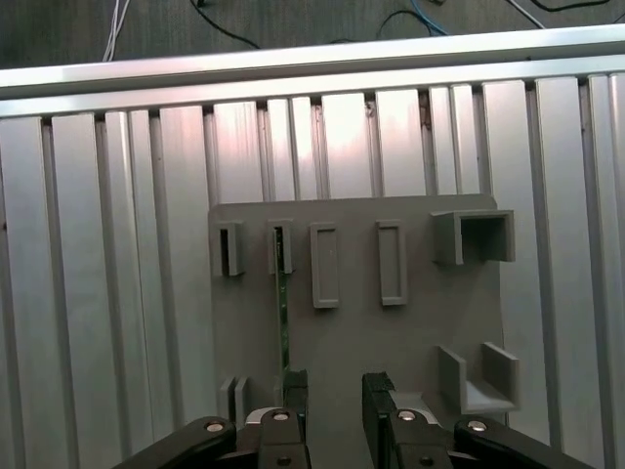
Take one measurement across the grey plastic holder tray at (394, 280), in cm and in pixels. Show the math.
True span ≈ 20.5 cm
Edges: (214, 338), (501, 328)
Apparent span = √((501 − 214)² + (338 − 328)²) = 287 px
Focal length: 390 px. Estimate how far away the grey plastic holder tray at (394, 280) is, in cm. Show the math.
Depth = focal length × true span / apparent span = 390 × 20.5 / 287 = 27.9 cm
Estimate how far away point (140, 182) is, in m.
0.28
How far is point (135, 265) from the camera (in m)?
0.28
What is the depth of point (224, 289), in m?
0.28
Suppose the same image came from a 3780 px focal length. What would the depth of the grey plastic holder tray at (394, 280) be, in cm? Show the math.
Depth = focal length × true span / apparent span = 3780 × 20.5 / 287 = 270.0 cm
